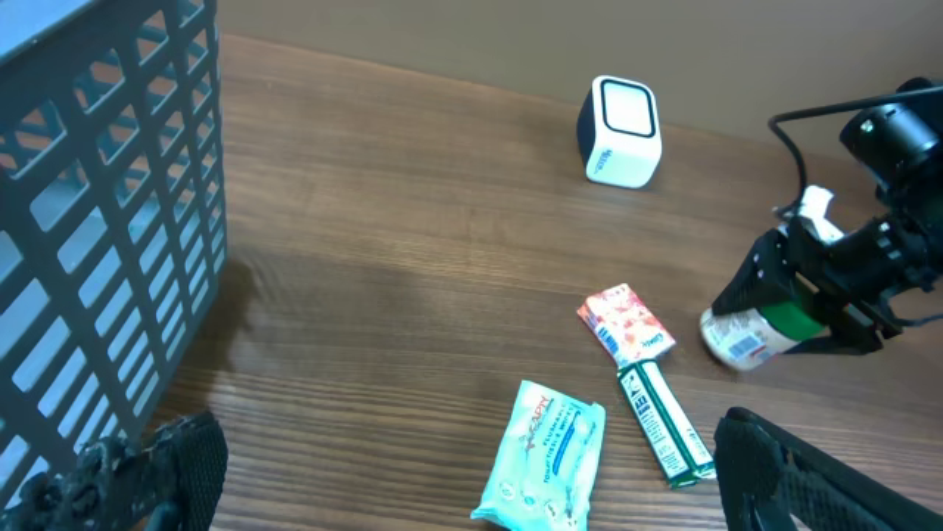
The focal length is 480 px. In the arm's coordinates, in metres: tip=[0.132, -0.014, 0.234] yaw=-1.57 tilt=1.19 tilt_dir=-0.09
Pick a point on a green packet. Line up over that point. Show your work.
Green packet: pixel (679, 449)
Spot straight below the gripper: below the image
Gap right in the image: about 0.211 m
Gap up in the image: about 0.098 m
Image right, in the arm's axes = (cos(yaw), sin(yaw)) = (cos(-1.57), sin(-1.57)) = (0.001, -1.000)
Image up, in the arm's axes = (-sin(yaw), cos(yaw)) = (1.000, 0.001)
Move = gap right * image right + gap up * image up = 0.211 * (0.001, -1.000) + 0.098 * (1.000, 0.001) = (0.098, -0.211) m
Target = tip + move = (0.132, -0.014) + (0.098, -0.211) = (0.230, -0.225) m
Length of the move = sqrt(0.098^2 + (-0.211)^2) = 0.233 m
Lined up already (within 0.02 m)? 0.233 >= 0.02, so no
